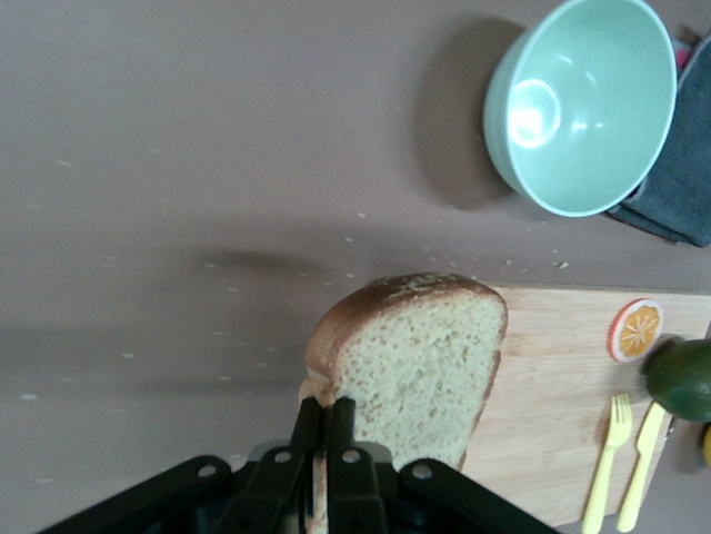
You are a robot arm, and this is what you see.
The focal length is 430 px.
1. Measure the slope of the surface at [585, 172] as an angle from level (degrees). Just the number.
54
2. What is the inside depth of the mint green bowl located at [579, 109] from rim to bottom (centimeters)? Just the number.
4.3
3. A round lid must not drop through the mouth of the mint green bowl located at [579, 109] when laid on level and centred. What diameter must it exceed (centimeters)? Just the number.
11.1
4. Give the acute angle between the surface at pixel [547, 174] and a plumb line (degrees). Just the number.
49
